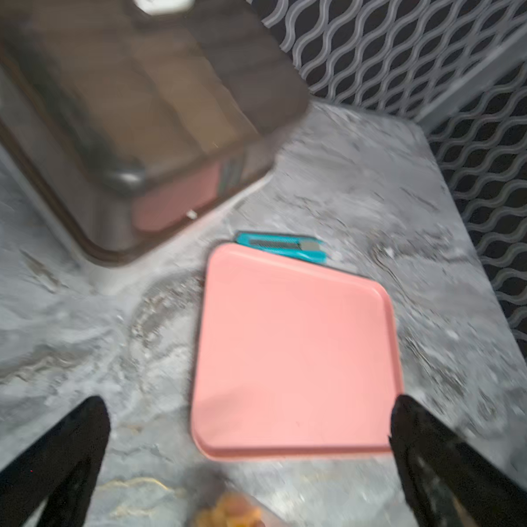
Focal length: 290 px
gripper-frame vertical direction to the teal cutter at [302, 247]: down
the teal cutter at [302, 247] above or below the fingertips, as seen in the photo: above
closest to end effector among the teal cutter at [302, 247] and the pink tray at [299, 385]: the pink tray
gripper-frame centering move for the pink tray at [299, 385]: right 2.4 inches, down 8.4 inches
